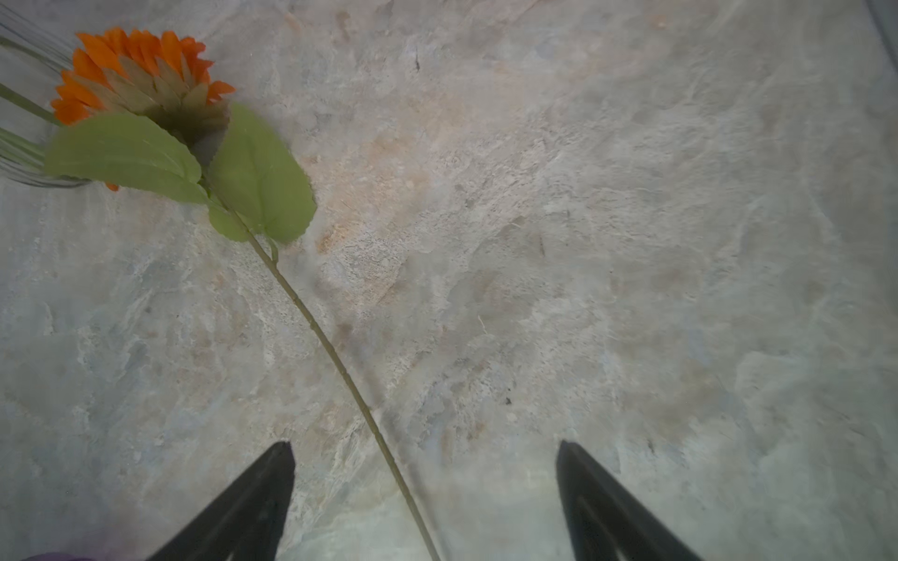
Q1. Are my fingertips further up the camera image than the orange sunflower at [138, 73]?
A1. Nope

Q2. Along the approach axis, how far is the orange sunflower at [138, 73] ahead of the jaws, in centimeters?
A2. Roughly 16.1 centimeters

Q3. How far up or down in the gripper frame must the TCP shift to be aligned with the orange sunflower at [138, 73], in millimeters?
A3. Up: 108 millimeters

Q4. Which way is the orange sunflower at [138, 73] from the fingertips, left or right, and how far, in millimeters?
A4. Left: 179 millimeters

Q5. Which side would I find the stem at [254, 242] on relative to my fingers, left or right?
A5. Left

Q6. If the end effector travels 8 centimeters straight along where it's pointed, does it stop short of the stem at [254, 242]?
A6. Yep

